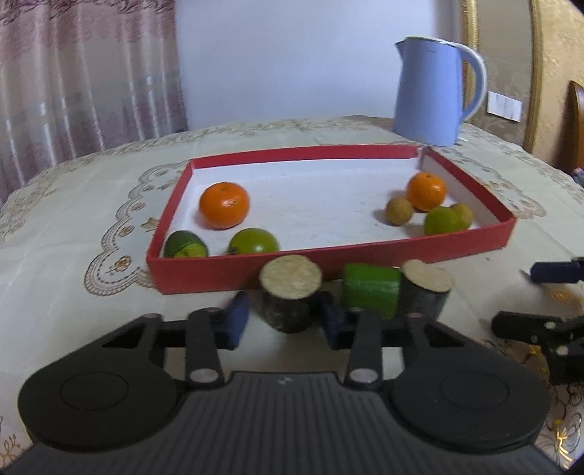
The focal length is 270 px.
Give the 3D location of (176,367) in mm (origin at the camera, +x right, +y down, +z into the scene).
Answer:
(-60, 75, 128)

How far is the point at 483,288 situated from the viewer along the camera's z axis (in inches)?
6.63

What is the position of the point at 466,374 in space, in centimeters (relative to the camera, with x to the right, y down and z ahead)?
(4.6, 3.7, 5.1)

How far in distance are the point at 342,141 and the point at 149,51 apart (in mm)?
1037

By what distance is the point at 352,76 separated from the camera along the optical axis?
97.9 centimetres

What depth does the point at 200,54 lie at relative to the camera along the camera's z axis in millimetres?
1011

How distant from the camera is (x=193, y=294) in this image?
178mm

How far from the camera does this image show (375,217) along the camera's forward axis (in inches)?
9.88

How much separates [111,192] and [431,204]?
0.400m

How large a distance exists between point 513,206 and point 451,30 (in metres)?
0.952

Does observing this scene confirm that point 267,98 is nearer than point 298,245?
No

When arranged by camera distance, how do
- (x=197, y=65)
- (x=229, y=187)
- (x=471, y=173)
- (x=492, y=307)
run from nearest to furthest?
1. (x=492, y=307)
2. (x=229, y=187)
3. (x=471, y=173)
4. (x=197, y=65)

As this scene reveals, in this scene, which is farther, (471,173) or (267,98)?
(267,98)

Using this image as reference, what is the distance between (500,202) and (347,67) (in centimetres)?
99.0

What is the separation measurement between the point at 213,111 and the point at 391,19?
902 mm

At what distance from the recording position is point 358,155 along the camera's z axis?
33.2 centimetres

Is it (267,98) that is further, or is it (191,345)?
(267,98)

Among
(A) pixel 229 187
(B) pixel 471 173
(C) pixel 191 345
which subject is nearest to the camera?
(C) pixel 191 345

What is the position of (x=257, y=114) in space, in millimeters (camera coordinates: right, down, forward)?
(-127, -525, 1140)

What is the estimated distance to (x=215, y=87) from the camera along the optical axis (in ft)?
3.601

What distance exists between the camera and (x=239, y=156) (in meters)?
0.314

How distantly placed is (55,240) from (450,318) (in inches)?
15.47

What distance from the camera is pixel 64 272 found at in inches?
7.55
